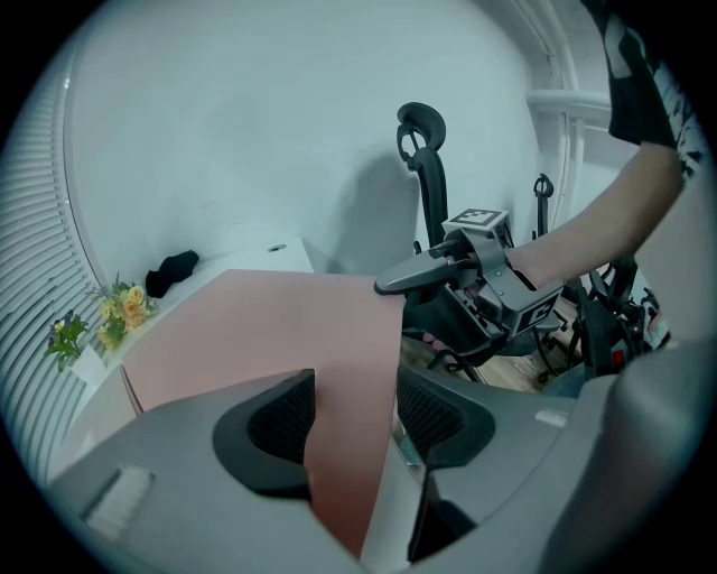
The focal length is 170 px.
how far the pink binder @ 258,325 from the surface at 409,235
Estimated: 87.3 cm.
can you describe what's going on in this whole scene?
a gripper's two dark ridged jaws point at a flat pink item on a pale surface, and a person's arm on the right is holding another grey and black device with square black and white markers on it. there are yellow and orange flowers and window blinds on the left, and black office chairs in front of a plain pale wall.
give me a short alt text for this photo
fisheye view from a gripper over a flat pink item, with a hand holding a marker-tagged device nearby.
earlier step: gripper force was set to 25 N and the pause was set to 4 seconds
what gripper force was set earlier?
25 N
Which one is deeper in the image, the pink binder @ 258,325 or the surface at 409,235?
The surface at 409,235, I'd say.
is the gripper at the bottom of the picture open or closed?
it's open, with a gap between the two jaws.
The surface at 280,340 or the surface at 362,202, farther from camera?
The surface at 362,202, I'd say.
